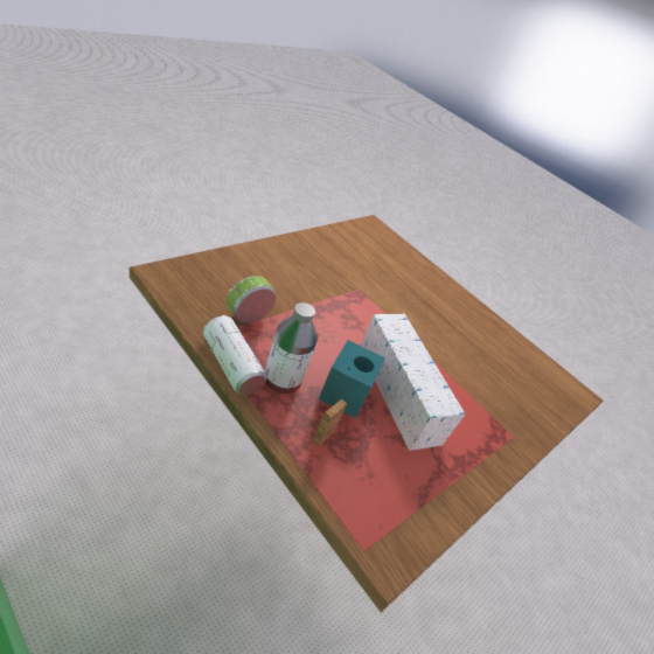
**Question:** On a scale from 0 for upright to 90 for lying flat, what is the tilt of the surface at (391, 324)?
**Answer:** 90 deg

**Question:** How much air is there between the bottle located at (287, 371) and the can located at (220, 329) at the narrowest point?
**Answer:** 10 millimetres

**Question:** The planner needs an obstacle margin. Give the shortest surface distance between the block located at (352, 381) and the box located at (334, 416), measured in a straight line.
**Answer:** 43 millimetres

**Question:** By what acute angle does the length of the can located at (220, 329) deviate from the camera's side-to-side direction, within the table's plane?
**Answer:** 58 deg

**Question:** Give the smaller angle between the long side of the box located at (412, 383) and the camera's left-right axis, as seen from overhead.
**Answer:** 71 deg

